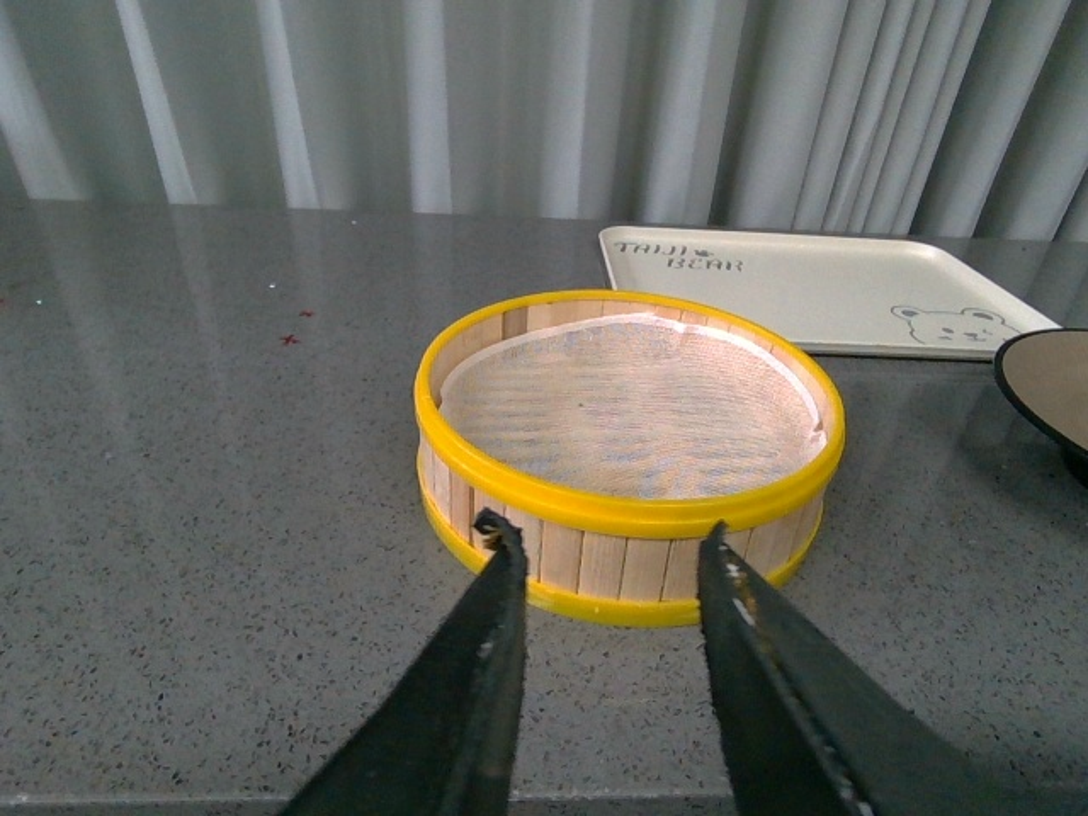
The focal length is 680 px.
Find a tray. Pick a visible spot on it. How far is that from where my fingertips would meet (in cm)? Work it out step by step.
Where the fingertips would meet: pixel (602, 562), depth ≈ 10.2 cm
Tray: pixel (847, 284), depth ≈ 67.1 cm
Forward = object depth − fingertip depth = 67.1 − 10.2 = 56.9 cm
Right of the fingertips ≈ 29.3 cm
Down from the fingertips ≈ -15.5 cm
Distance = √(forward² + right² + down²) = √(56.9² + 29.3² + (-15.5)²) = 65.9 cm
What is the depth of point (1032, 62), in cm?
69.1
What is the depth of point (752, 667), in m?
0.078
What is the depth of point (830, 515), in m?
0.365
